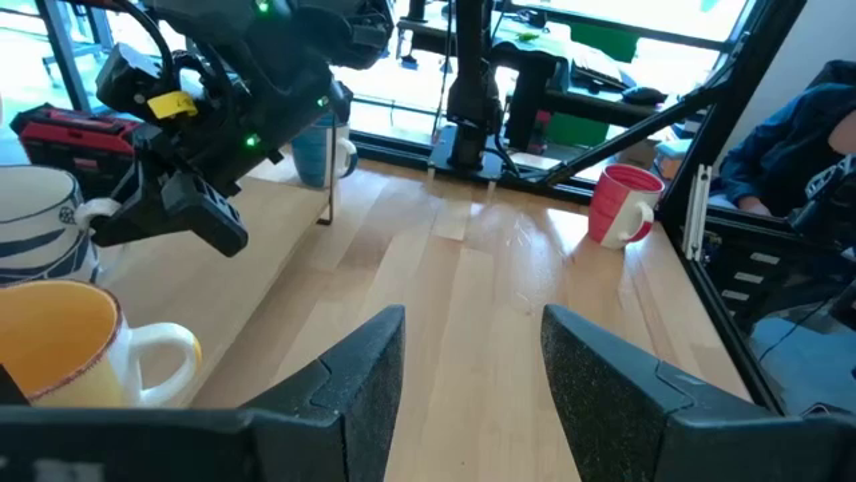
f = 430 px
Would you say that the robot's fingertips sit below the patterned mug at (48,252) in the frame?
Yes.

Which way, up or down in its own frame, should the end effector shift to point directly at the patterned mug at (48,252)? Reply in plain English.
Move the gripper down.

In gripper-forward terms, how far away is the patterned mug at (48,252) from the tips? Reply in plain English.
I'd say 172 mm.

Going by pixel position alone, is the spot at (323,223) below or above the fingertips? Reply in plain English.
In the image, the spot at (323,223) is above the fingertips.

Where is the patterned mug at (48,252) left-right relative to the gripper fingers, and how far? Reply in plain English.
It comes to 269 mm to the left.

